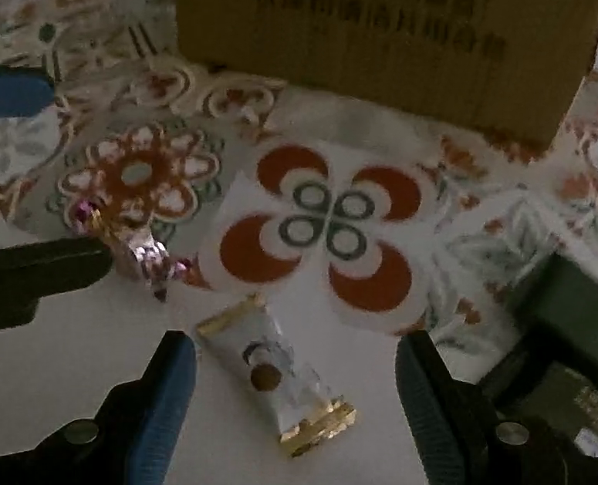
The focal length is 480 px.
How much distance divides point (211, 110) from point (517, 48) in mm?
161

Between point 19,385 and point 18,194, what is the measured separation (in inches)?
3.89

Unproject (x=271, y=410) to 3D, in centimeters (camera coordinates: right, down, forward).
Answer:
(-0.8, 5.1, 13.9)

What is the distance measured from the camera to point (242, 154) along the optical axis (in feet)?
0.727

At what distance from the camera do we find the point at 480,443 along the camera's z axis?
76 mm

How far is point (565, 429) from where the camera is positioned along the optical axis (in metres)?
0.131

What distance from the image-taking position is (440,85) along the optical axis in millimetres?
232

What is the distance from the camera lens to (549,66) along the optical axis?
7.89 inches

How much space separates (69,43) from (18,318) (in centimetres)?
27.1

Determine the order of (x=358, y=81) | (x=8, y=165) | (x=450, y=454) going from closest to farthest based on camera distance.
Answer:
(x=450, y=454) → (x=8, y=165) → (x=358, y=81)

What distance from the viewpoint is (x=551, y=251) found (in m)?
0.195

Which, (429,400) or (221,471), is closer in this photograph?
(429,400)

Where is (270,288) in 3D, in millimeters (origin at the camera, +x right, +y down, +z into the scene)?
(-10, 17, 175)

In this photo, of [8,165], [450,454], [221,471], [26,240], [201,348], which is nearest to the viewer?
[450,454]

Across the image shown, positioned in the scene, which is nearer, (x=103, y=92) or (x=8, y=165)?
(x=8, y=165)

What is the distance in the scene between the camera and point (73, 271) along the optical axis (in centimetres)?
10.8

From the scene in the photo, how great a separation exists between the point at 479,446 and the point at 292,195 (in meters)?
0.147

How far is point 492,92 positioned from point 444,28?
0.044m

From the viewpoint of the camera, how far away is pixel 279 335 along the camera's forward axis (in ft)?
0.505

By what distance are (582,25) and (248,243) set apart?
0.184 m

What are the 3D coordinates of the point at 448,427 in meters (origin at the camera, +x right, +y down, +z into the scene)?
(0.028, 0.035, 0.082)

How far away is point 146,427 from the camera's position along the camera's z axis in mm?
82

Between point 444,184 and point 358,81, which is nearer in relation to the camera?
point 444,184
